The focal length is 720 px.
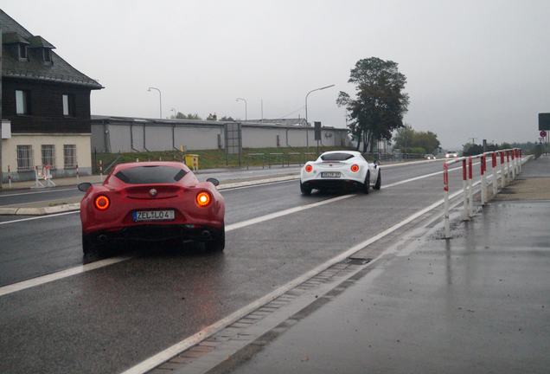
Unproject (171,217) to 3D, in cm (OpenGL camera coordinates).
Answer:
(-139, -41, -965)

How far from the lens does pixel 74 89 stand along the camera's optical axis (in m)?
47.1

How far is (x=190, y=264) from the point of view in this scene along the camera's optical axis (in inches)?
366

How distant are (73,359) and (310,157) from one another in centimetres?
7016

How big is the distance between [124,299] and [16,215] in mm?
10622

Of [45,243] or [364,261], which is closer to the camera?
[364,261]

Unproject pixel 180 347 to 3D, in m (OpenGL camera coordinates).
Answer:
(-0.70, -1.19, -5.34)

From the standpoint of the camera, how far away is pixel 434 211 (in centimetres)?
1575

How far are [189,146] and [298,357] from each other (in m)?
67.5

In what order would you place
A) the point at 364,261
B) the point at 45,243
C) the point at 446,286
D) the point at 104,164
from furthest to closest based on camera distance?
the point at 104,164 > the point at 45,243 > the point at 364,261 > the point at 446,286

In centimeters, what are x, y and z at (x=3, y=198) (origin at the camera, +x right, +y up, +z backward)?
(-988, -43, -2614)

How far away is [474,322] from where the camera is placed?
591 cm

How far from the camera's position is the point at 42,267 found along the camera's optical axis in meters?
9.16

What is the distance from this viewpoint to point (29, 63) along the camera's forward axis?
44.3 meters

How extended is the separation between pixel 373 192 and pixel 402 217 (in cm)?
779

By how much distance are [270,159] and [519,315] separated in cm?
6330

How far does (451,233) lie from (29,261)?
21.2ft

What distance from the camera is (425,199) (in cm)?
1930

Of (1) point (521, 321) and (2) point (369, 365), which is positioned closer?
(2) point (369, 365)

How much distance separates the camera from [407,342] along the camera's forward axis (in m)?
5.34

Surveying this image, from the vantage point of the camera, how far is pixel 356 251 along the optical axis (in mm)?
10102

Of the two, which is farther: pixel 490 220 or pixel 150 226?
pixel 490 220

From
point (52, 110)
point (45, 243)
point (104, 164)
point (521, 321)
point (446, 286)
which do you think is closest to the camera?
point (521, 321)
